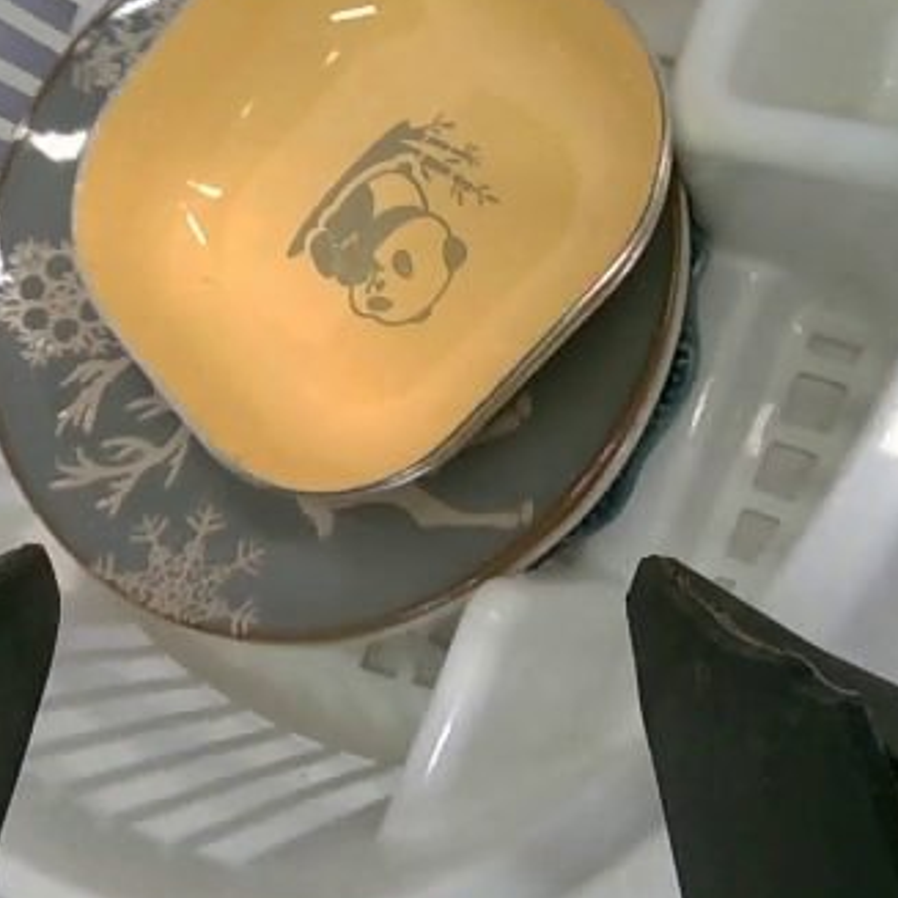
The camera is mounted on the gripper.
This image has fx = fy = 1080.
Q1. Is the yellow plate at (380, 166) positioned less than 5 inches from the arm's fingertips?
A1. no

